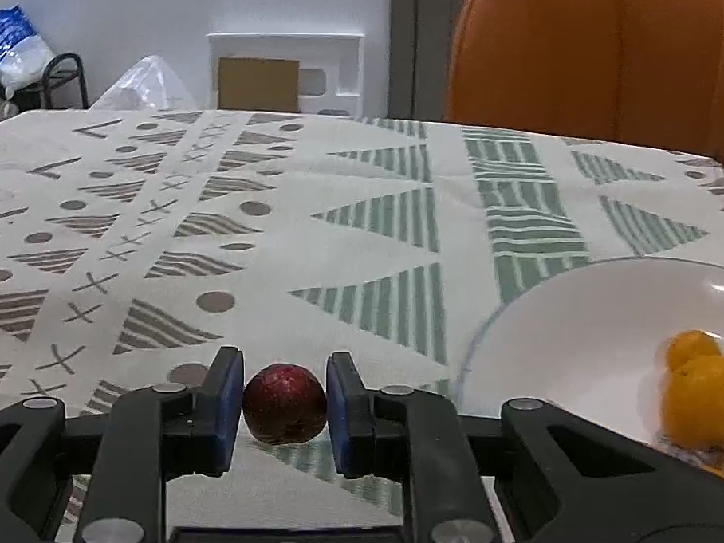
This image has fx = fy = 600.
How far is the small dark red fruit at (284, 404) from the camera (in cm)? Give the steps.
Physical span: about 1.7 cm
Edges: (284, 363), (284, 443)
Span in the image = 443 - 363 = 80 px
Depth = focal length * physical span / span in the image = 600 * 1.7 / 80 = 12.8 cm
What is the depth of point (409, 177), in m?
0.39
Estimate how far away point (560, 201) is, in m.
0.35
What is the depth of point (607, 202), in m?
0.35
